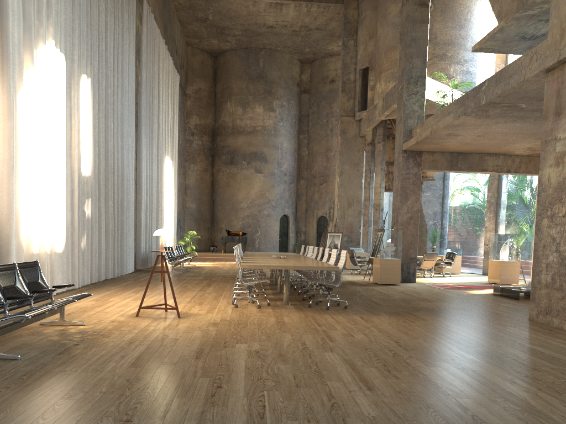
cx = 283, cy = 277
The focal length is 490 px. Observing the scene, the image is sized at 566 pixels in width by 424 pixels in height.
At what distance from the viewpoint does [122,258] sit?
43.4ft

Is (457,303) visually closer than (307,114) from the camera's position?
Yes

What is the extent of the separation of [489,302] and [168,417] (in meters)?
8.59

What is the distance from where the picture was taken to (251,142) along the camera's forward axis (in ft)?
88.2

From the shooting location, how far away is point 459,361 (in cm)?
490

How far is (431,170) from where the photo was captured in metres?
14.2

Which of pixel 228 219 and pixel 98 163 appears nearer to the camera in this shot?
pixel 98 163

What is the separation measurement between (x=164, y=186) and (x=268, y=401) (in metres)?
17.4

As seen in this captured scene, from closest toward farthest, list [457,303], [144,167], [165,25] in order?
[457,303] → [144,167] → [165,25]

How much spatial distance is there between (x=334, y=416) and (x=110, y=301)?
630 centimetres

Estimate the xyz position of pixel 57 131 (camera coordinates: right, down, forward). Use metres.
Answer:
(-4.04, -2.62, 8.69)

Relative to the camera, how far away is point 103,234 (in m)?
11.5

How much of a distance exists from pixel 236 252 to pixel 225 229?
17570 millimetres

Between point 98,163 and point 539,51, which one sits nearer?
point 539,51

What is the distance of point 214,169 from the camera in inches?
1118

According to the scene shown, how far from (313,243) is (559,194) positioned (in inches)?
855

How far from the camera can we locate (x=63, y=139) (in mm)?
8936

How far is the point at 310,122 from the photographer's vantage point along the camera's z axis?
94.1ft

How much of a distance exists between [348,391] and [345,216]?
58.2 ft

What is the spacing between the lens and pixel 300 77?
2864cm

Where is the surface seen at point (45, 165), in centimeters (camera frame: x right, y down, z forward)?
(-394, -186, 805)

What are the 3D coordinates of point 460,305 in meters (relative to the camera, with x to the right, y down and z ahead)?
(3.45, 0.54, 9.42)

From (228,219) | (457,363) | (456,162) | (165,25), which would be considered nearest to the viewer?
(457,363)
